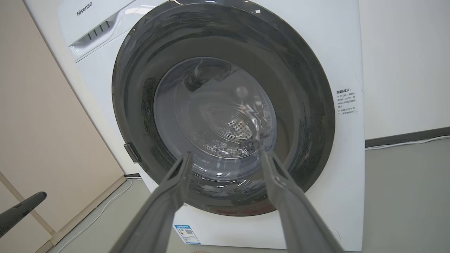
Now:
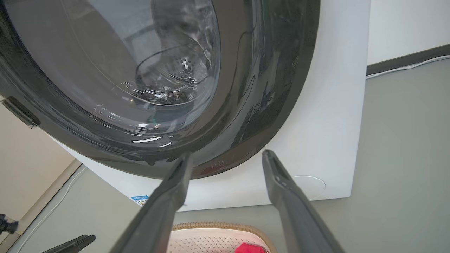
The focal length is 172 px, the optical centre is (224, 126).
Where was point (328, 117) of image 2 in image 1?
[340, 181]
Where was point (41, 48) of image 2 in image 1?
[159, 113]
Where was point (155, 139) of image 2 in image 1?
[213, 179]
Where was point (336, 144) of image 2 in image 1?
[346, 201]
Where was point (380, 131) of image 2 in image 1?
[391, 196]
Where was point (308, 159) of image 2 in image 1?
[325, 211]
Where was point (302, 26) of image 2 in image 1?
[321, 134]
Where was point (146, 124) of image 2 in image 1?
[209, 167]
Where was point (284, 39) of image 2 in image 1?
[312, 137]
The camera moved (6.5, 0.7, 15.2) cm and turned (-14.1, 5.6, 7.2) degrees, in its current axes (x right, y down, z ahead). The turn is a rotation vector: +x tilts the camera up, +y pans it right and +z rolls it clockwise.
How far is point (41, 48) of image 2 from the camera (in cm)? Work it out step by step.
Match in image 1: (159, 113)
Lens distortion: too large to triangulate
Depth: about 24.3 cm
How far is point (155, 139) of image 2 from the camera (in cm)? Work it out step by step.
Match in image 1: (213, 179)
Lens distortion: small
With the camera's turn undone = (213, 179) rotated by (14.1, -5.6, -7.2) degrees = (201, 137)
Parallax in x = 201 - 155 = 46 px
Pixels from centre = 201 - 224 = -23 px
Depth = (focal length * move right - pixels from centre * move ahead) / parallax = (172 * 6.5 - (-23) * 15.2) / 46 = (1118 - (-349.6)) / 46 = 1467.6 / 46 = 31.9 cm
